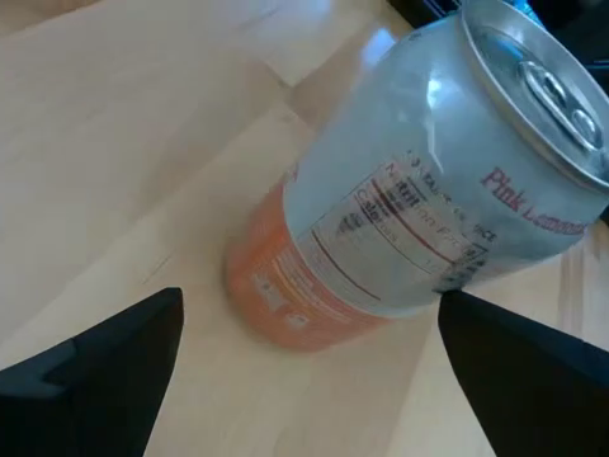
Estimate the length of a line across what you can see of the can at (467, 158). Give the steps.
Real size ≈ 13.1 cm
Edge pixels: (268, 338), (577, 61)
Apparent size = √((577 - 268)² + (338 - 61)²) = 415 px
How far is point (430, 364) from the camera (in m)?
0.20
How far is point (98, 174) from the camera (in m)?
0.16
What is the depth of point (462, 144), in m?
0.09
